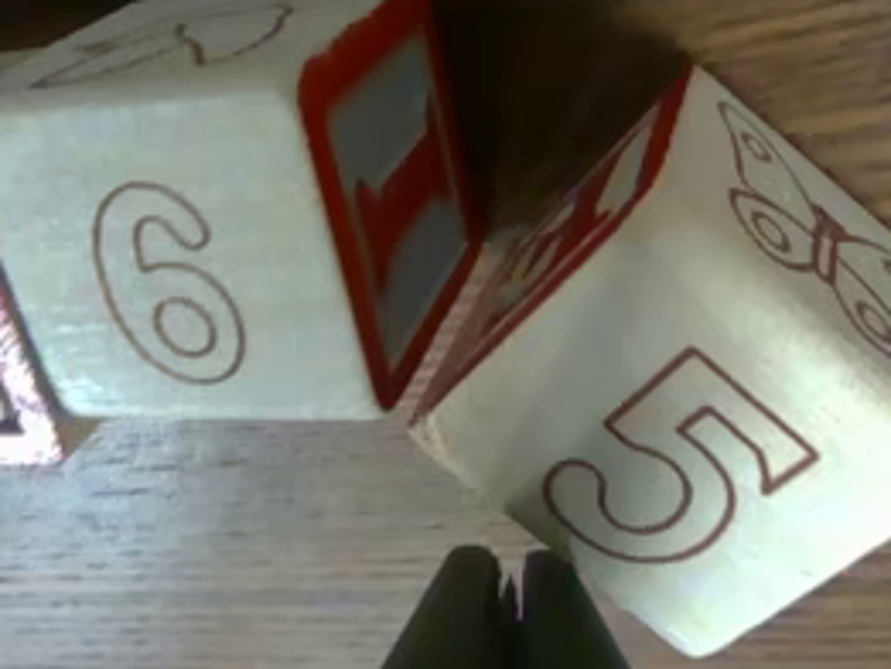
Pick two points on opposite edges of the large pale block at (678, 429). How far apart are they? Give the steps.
Real span ≈ 3.8 cm
Opposite edges: (568, 552), (869, 218)
Apparent span = √((869 - 568)² + (552 - 218)²) = 450 px
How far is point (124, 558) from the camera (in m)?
0.15
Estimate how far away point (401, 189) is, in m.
0.09
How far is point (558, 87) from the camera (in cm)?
10.2
